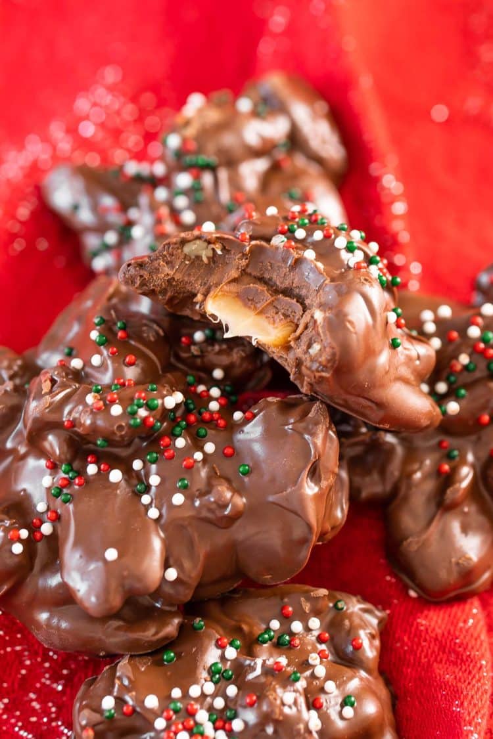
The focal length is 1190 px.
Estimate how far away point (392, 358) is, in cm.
17.8
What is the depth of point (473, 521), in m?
0.198
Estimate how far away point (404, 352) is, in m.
0.182
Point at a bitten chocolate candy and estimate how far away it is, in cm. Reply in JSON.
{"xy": [302, 308], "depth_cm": 17.6}
